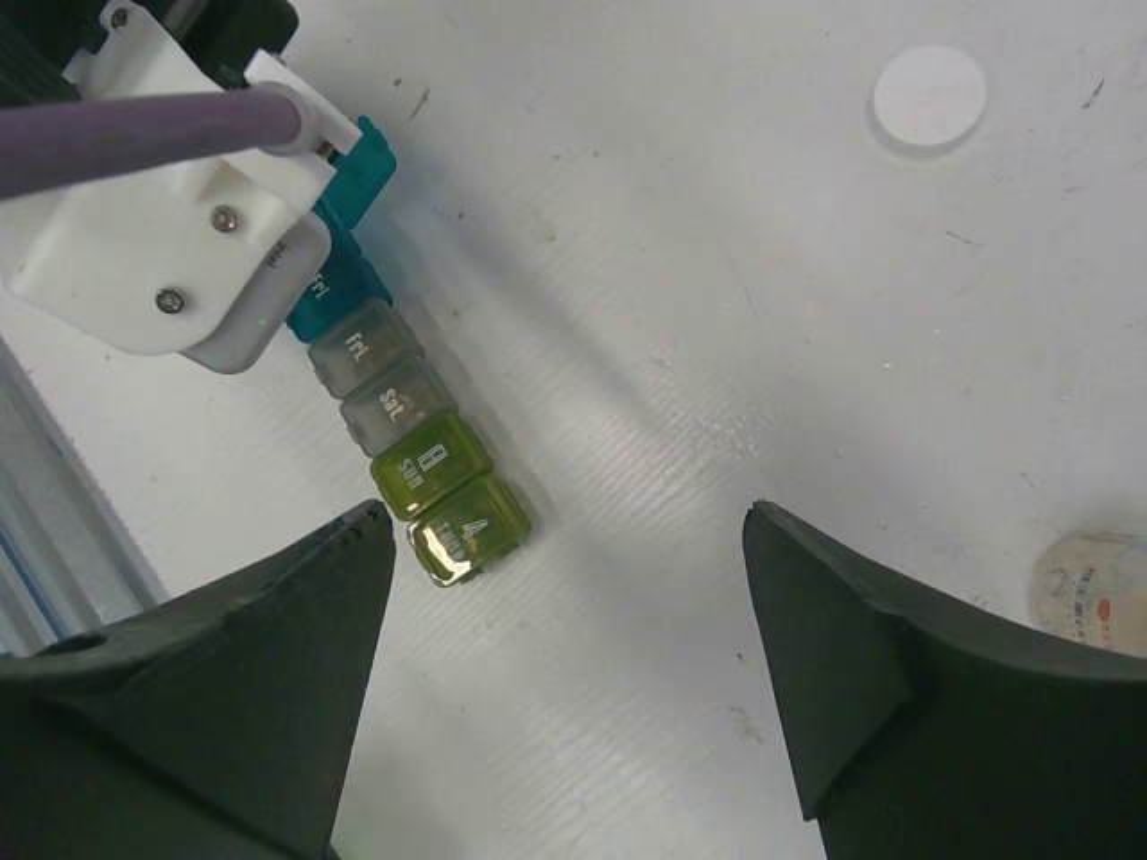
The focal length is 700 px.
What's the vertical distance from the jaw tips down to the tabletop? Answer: roughly 4.9 inches
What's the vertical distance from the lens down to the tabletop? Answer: roughly 10.7 inches
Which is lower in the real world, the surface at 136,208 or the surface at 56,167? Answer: the surface at 136,208
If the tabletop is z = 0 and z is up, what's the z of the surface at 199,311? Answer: roughly 6.0 inches
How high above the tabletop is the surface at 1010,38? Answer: roughly 0.0 inches
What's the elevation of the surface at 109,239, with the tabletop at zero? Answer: roughly 6.6 inches
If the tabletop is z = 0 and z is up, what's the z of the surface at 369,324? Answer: roughly 0.9 inches
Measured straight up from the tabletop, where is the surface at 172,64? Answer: roughly 6.5 inches
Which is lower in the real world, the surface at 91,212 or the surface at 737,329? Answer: the surface at 737,329
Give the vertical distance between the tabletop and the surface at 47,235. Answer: roughly 6.7 inches
